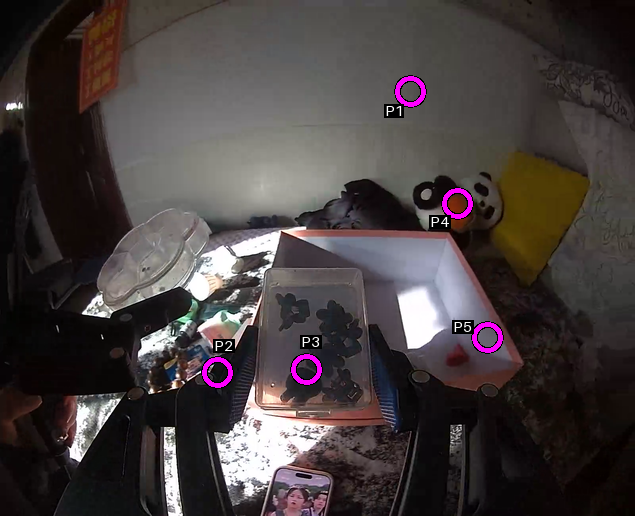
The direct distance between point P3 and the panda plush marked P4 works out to 595 millimetres.
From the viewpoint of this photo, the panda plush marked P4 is 517 millimetres away.
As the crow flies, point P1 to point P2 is 775 millimetres.
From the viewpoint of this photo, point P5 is 265 millimetres away.
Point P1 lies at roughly 522 millimetres from the camera.
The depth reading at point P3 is 99 millimetres.
